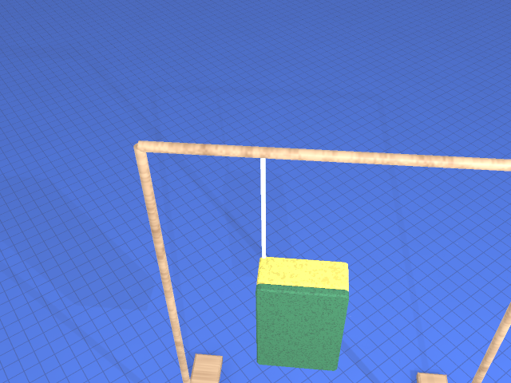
Pixel <369, 1> lies at roughly 129 centimeters from the camera.
The sponge @ <300, 312> lies at roughly 36 centimeters from the camera.
Pixel <368, 200> lies at roughly 80 centimeters from the camera.
Pixel <405, 379> lies at roughly 60 centimeters from the camera.
